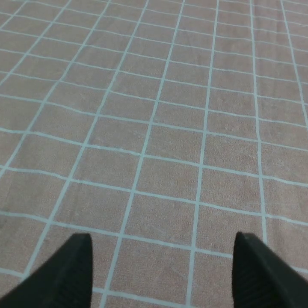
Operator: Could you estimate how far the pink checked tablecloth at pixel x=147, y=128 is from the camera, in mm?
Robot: 319 mm
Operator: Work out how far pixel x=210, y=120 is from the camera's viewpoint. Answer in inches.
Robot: 13.3 in
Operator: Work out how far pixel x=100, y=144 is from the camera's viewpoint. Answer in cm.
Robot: 29.9 cm
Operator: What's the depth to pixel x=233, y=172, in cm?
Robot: 29.2 cm
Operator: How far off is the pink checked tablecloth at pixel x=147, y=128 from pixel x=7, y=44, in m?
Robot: 0.186 m
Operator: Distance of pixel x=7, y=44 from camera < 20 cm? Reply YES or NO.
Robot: NO
